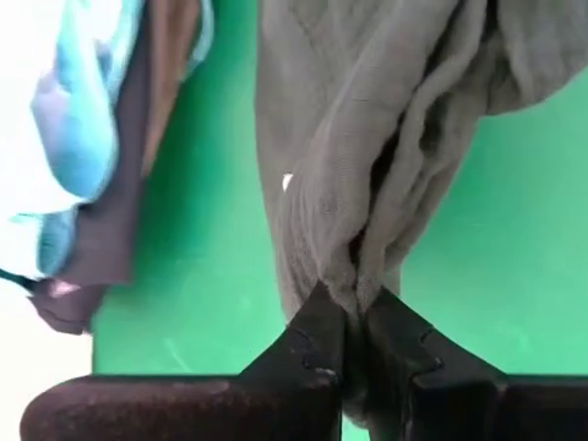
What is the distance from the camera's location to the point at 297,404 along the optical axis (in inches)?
1.39

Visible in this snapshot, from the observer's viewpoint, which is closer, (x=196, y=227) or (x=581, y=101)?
(x=581, y=101)

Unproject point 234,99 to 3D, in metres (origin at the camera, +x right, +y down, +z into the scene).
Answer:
(-0.040, -0.081, 0.271)

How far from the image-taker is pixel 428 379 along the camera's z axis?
0.056m

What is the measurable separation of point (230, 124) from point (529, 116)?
0.602ft

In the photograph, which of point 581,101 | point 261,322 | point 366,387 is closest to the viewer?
point 366,387

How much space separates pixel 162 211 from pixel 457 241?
0.686 feet

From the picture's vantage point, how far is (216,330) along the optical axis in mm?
297

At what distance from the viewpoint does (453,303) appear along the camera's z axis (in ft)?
0.777

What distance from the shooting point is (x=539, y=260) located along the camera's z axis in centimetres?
21.7

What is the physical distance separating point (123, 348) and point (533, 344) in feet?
0.986

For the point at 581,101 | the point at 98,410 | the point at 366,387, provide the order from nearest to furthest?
the point at 98,410, the point at 366,387, the point at 581,101

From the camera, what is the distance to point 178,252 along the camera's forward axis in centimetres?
30.1

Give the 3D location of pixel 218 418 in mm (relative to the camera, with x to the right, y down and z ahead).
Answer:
(-7, 18, 36)

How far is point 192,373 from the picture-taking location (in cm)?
30.8

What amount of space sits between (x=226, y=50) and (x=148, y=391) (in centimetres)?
26.8

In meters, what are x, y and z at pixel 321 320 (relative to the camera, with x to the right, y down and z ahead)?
(0.005, 0.019, 0.076)

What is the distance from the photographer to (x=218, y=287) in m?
0.293

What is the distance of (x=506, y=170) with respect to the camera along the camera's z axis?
217mm

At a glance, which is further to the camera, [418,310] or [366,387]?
[418,310]

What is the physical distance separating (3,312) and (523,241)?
0.419 m

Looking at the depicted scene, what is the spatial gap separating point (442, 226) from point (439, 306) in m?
0.050

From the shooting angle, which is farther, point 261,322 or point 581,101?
point 261,322
